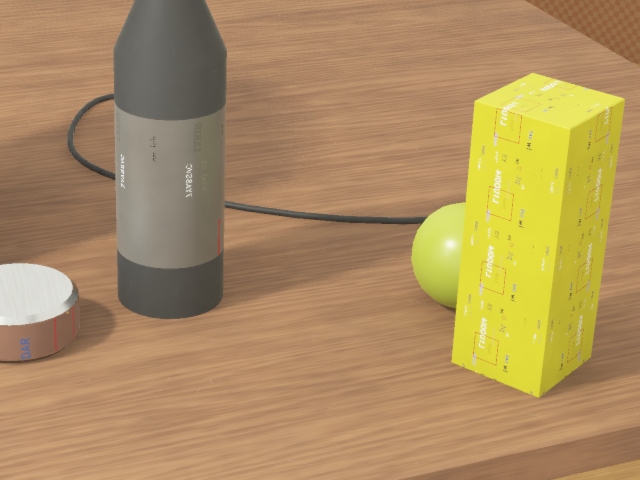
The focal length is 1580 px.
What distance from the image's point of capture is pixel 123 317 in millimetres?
1111

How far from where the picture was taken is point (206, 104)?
1.052 meters

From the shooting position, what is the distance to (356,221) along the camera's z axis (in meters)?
1.262

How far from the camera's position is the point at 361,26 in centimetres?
171.0

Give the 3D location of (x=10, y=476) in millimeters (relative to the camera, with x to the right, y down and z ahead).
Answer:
(-182, 139, 933)

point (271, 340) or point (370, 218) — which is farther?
point (370, 218)

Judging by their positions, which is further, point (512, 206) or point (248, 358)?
point (248, 358)

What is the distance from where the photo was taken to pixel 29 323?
1.035 m

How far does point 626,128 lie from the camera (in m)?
1.473

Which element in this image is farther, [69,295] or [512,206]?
[69,295]

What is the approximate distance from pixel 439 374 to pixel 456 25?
746mm

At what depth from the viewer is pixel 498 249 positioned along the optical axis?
101.5 centimetres

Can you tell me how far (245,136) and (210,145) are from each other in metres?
0.352

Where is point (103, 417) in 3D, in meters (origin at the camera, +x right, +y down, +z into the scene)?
(-0.136, 0.112, 0.994)

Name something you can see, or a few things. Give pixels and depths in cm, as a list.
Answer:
- box [535, 230]: 99.2 cm

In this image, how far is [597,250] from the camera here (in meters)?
1.039

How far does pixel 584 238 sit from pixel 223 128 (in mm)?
255

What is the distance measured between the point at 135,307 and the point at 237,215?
17.9cm
